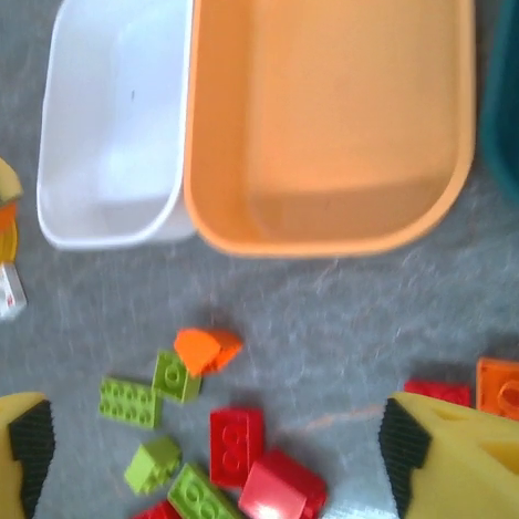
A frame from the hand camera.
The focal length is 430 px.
Question: How far is the orange lego from where the picture was taken in cm? Roughly is fine. Say it as you would aloud.
Answer: Thirty centimetres.

Question: will need to grip the orange lego, how wide is it
[cm] Roughly is fine. Say it as you would aloud.
Answer: Five centimetres.

